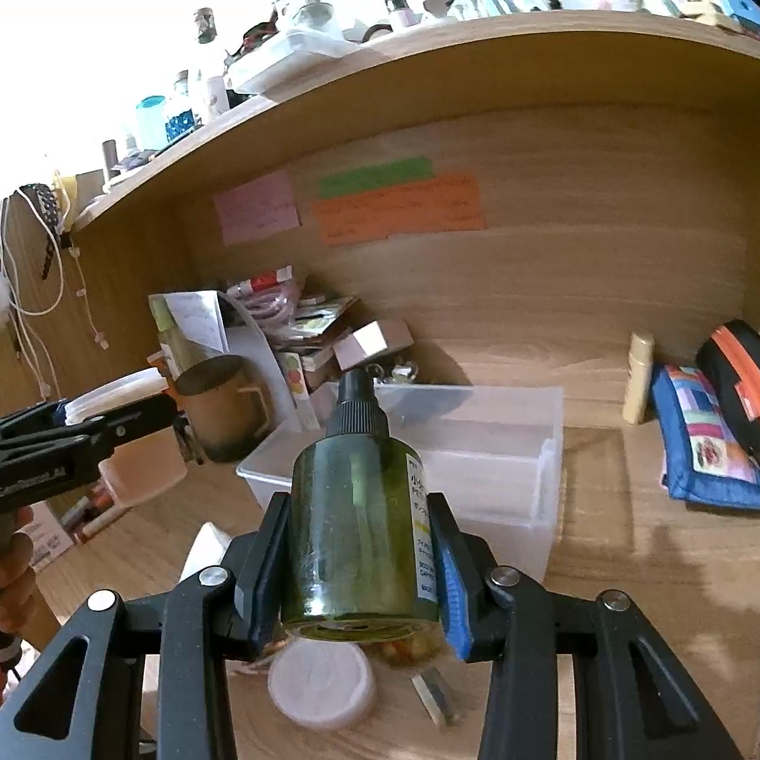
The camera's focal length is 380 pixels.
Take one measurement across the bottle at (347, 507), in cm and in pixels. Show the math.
Real size ≈ 3.7 cm
Edges: (291, 506), (429, 510)
Size in the image = √((429 - 291)² + (510 - 506)²) = 138 px
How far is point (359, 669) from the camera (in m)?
0.188
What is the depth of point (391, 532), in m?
0.086
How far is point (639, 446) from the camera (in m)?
0.317
